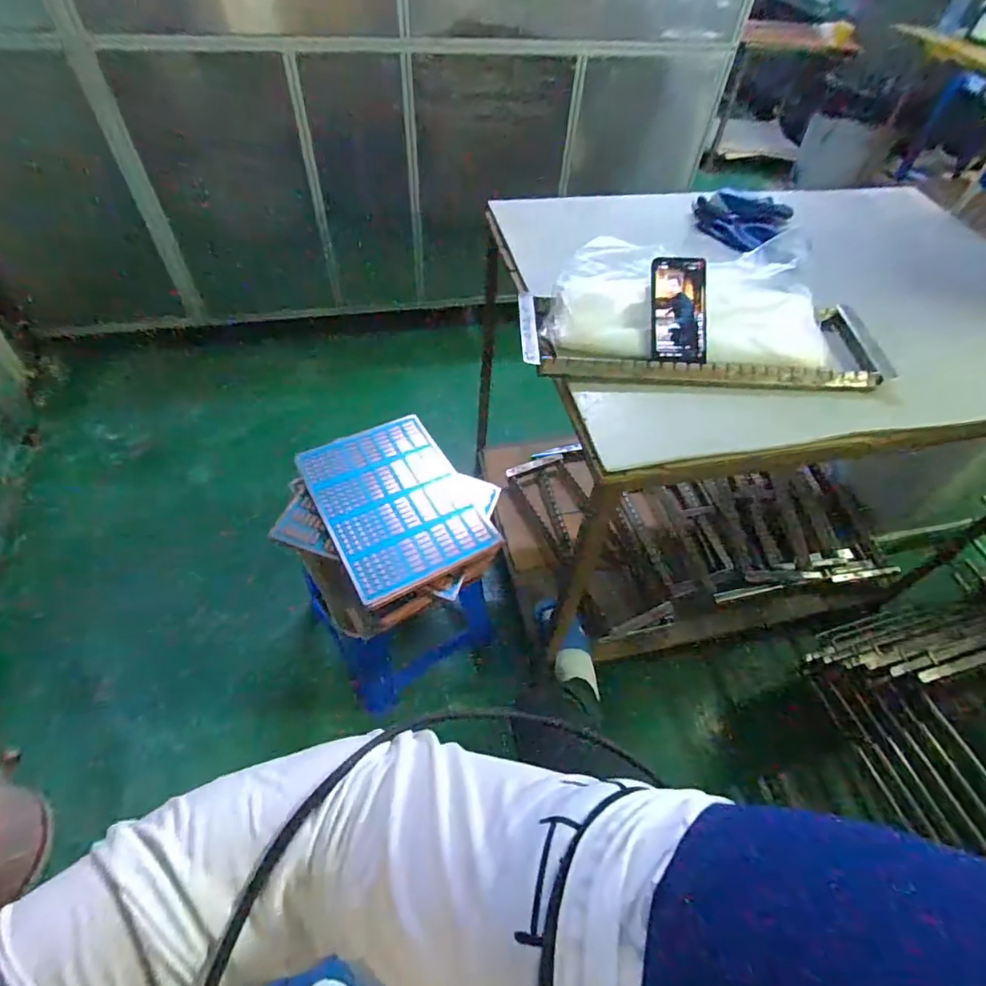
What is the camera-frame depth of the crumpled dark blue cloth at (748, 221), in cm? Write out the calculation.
Edges: (692, 213), (793, 213)
Physical size across the view ~ 21.2 cm
Apparent size = 793 - 692 = 101 px
Focal length ~ 530 px
Distance = focal length * physical size / apparent size = 530 * 21.2 / 101 = 111.2 cm
